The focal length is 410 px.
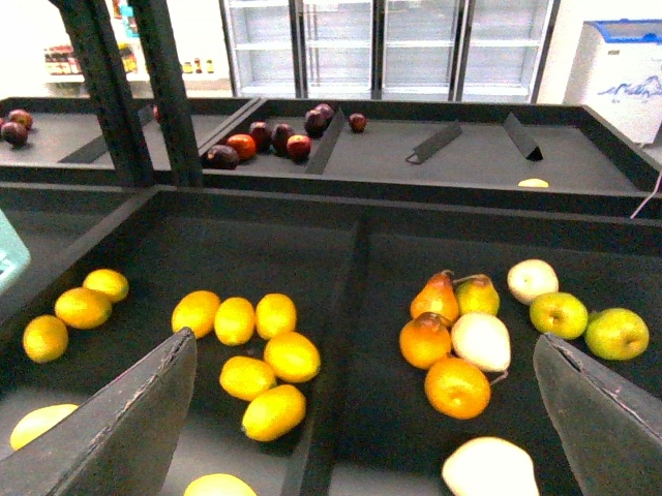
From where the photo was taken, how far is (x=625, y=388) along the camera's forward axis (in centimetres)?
7.8

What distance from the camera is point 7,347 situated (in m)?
0.635

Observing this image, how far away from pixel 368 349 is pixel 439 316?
0.404 ft

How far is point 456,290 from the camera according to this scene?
2.230ft

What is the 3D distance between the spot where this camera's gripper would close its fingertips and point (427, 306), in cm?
56.6

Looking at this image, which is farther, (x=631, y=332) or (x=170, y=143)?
(x=170, y=143)

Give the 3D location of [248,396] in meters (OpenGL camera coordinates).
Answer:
(-0.108, -0.188, -0.538)

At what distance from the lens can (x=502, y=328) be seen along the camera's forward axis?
59.1 centimetres

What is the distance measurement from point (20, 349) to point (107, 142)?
1.594 feet

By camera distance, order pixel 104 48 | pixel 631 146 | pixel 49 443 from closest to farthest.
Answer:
pixel 49 443
pixel 104 48
pixel 631 146

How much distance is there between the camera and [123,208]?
887 mm

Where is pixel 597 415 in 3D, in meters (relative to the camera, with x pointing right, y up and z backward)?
(0.052, -0.032, -0.079)

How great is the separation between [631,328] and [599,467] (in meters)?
0.608

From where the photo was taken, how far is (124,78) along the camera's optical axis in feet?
2.860

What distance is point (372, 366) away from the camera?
2.051 feet

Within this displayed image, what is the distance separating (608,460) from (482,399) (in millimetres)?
473

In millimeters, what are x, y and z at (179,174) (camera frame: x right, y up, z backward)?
(-354, 184, -959)

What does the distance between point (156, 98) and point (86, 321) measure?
1.586 ft

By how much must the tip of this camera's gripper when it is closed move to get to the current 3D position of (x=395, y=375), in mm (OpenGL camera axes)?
(86, -158, -503)

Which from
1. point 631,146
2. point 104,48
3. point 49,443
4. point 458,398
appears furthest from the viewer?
point 631,146

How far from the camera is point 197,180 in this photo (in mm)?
976

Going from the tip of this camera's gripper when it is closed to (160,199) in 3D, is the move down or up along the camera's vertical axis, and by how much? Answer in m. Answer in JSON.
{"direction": "up", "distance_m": 0.147}

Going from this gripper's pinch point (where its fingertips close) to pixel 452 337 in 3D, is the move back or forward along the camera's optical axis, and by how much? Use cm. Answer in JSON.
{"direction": "forward", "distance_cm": 50.5}

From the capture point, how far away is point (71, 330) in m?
0.695

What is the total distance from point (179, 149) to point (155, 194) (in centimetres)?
11.8

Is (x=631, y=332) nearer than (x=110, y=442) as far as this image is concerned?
No
